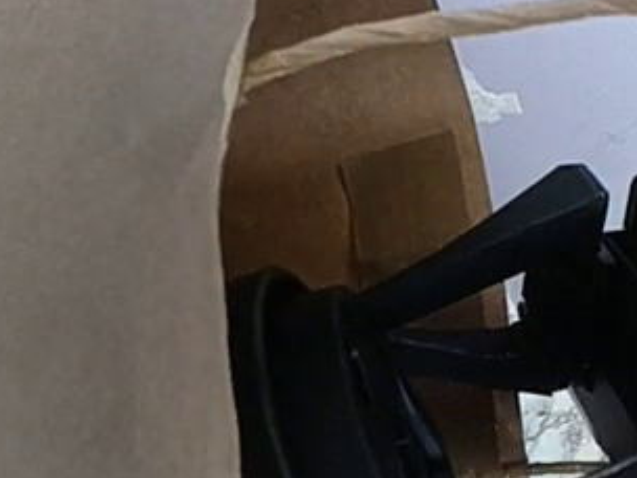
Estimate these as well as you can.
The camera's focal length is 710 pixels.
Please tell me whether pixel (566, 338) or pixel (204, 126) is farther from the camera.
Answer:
pixel (566, 338)
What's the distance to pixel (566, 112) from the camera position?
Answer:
71.8 cm
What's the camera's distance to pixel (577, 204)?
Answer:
16.7 cm
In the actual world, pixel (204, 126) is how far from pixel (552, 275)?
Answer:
11.2 cm
